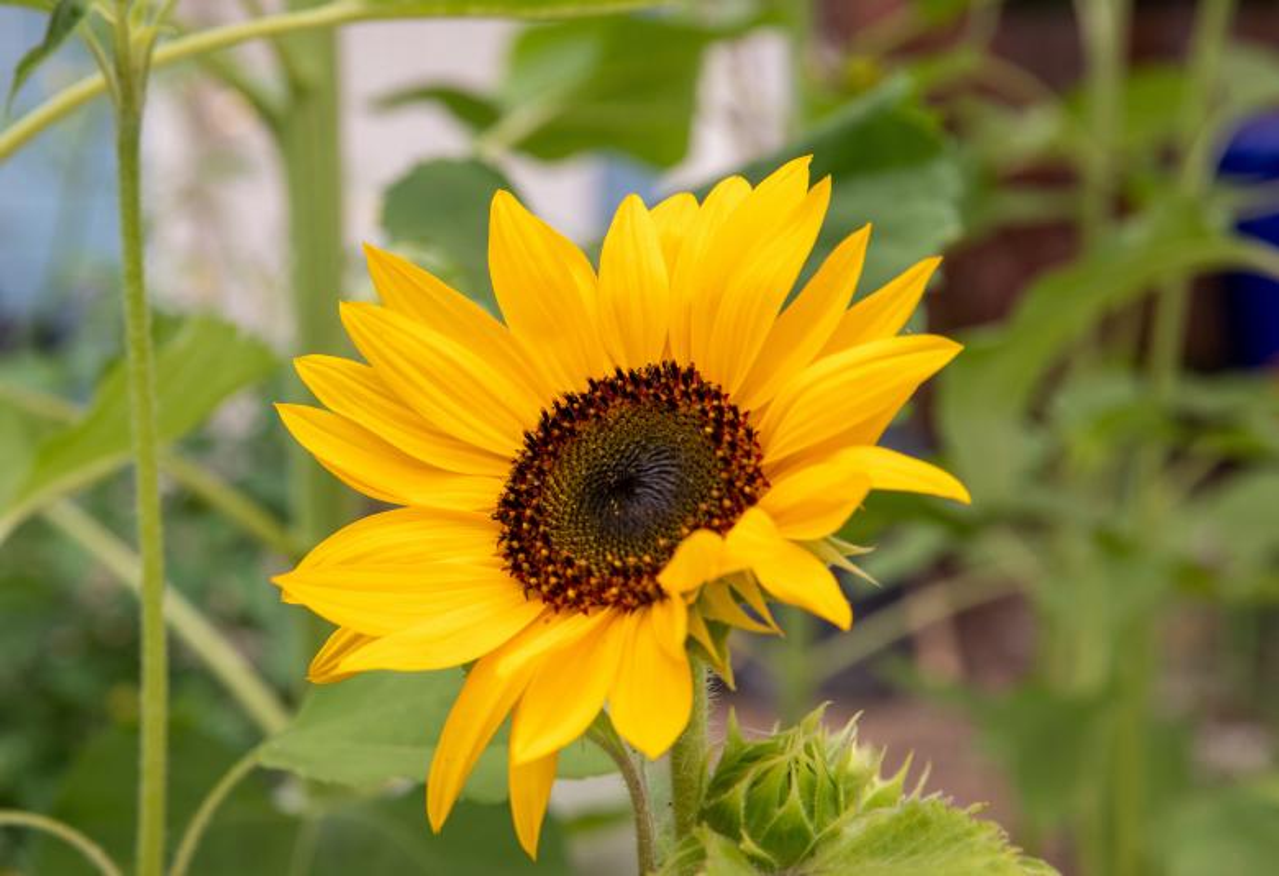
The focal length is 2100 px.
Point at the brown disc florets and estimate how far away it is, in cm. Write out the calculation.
Location: (625, 484)
Edge pixels: (510, 573), (730, 402)
Size in pixels = √((730 − 510)² + (573 − 402)²) = 279 px
Physical size ≈ 5.6 cm
Distance from the camera = focal length × physical size / size in pixels = 2100 × 5.6 / 279 = 42.2 cm
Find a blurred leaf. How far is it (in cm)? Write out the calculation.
Location: (394, 735)
Edge pixels: (273, 739), (610, 761)
Size in pixels = √((610 − 273)² + (761 − 739)²) = 338 px
Physical size ≈ 7.5 cm
Distance from the camera = focal length × physical size / size in pixels = 2100 × 7.5 / 338 = 46.6 cm
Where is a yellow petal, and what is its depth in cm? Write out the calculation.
Location: (404, 596)
Edge pixels: (273, 579), (522, 596)
Size in pixels = √((522 − 273)² + (596 − 579)²) = 250 px
Physical size ≈ 4.6 cm
Distance from the camera = focal length × physical size / size in pixels = 2100 × 4.6 / 250 = 38.6 cm
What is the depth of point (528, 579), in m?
0.399
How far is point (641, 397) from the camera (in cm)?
42.9
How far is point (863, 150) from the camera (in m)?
0.607
